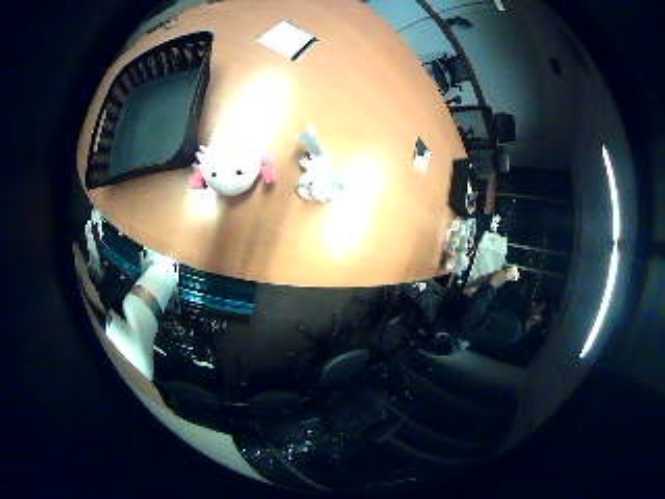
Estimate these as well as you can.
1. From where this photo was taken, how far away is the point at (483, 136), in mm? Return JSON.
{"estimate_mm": 2303}
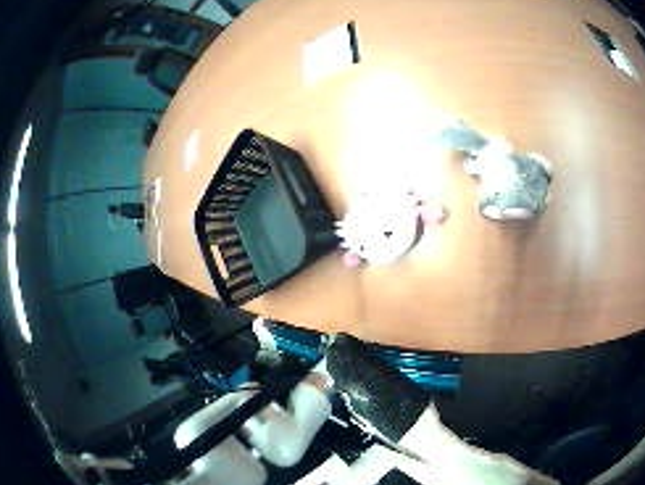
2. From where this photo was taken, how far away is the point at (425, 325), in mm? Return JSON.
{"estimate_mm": 331}
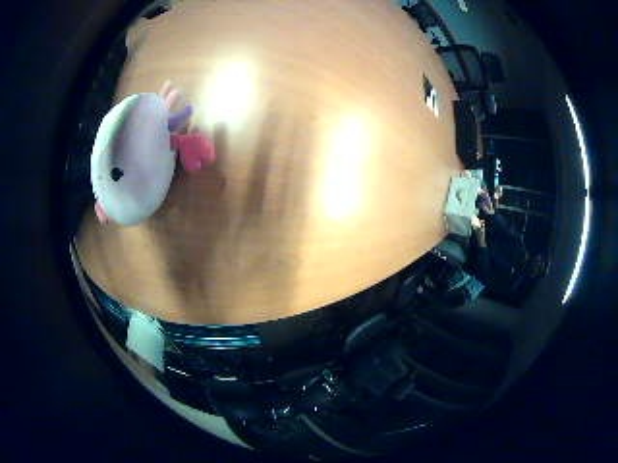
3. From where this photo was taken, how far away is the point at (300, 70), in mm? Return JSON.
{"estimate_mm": 168}
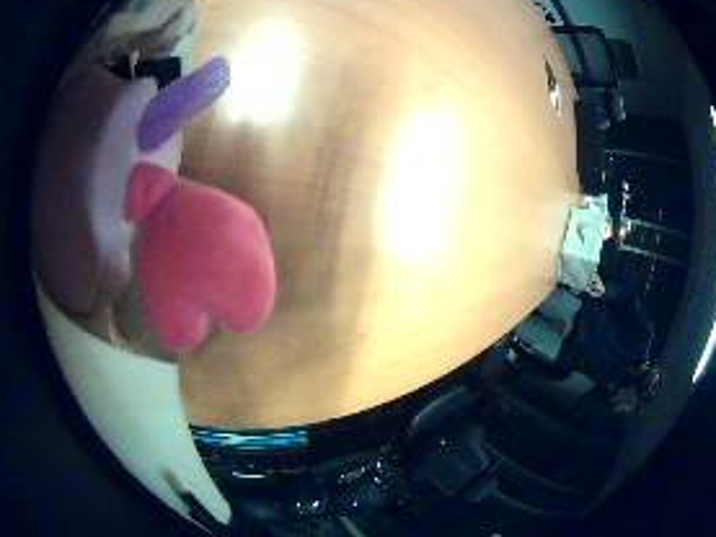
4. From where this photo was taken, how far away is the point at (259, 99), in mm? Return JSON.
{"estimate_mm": 77}
